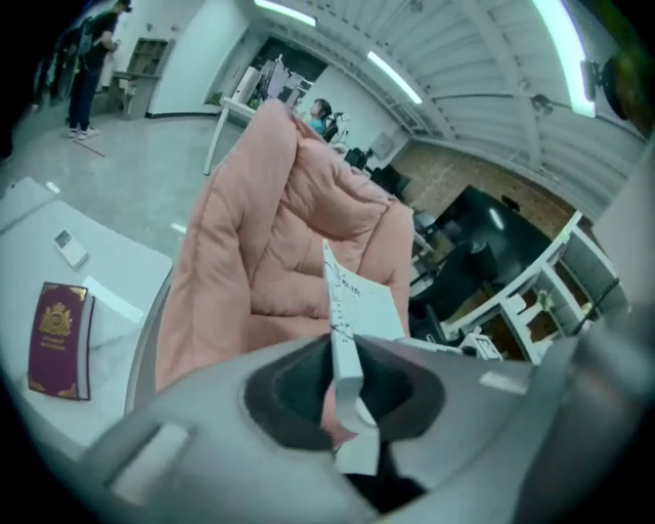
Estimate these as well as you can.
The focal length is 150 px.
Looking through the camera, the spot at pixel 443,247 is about 1.9 meters away.
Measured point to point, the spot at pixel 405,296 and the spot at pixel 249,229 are 0.5 meters apart.
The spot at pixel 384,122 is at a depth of 3.4 meters.
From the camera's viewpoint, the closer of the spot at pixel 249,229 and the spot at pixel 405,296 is the spot at pixel 249,229.
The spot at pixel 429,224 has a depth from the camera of 2.0 meters.
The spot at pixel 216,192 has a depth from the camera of 0.2 meters.
